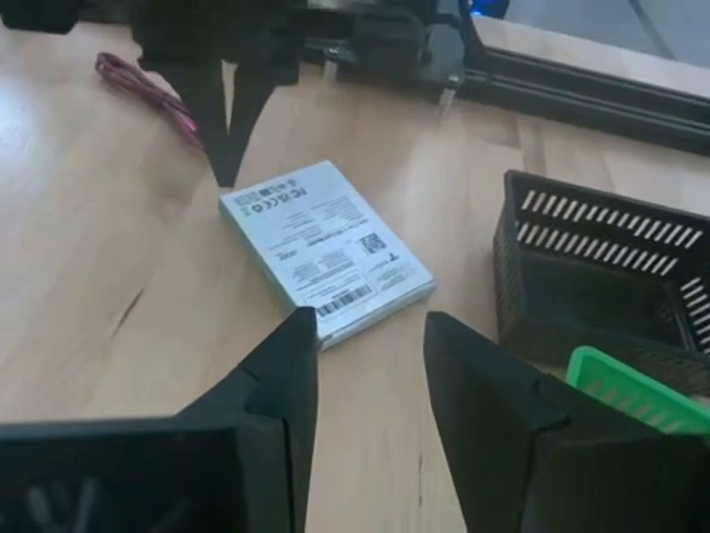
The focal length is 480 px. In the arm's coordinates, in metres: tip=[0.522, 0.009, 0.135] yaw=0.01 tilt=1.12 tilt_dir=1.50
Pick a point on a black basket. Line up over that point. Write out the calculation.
Black basket: at (632, 279)
Spot straight below the gripper: (305, 518)
Offset right in the picture: about 0.218 m
Offset up in the picture: about 0.158 m
Picture right, in the arm's axes = (cos(yaw), sin(yaw)) = (cos(0.01), sin(0.01)) = (1.000, 0.010)
Picture up, in the arm's axes = (-sin(yaw), cos(yaw)) = (-0.010, 1.000)
Move = offset right * picture right + offset up * picture up = 0.218 * (1.000, 0.010) + 0.158 * (-0.010, 1.000) = (0.216, 0.160) m
Target = tip + move = (0.522, 0.009) + (0.216, 0.160) = (0.738, 0.169) m
Length of the move = sqrt(0.216^2 + 0.160^2) = 0.269 m
Already lined up (within 0.02 m)? 0.269 >= 0.02, so no
